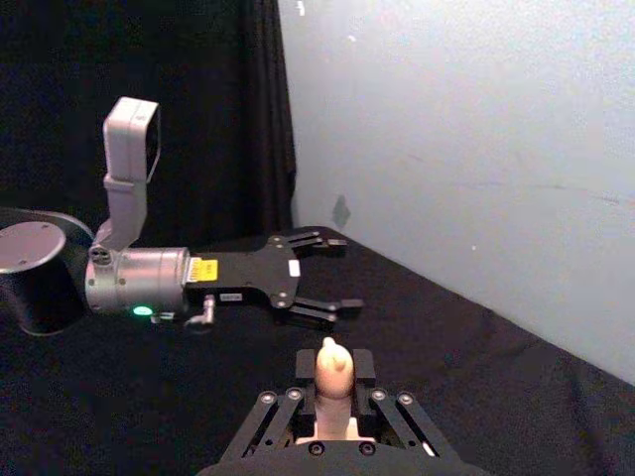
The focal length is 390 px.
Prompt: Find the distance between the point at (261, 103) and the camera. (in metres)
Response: I'd estimate 0.896 m.

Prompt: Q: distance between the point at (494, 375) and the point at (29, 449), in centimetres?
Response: Approximately 43.8 cm.

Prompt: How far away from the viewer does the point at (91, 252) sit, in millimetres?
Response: The camera is 294 mm from the point at (91, 252).

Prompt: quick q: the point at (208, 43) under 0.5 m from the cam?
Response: No

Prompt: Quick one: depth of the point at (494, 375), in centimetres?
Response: It's 40.0 cm away.

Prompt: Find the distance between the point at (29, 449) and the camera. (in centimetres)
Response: Roughly 33.3 cm from the viewpoint.

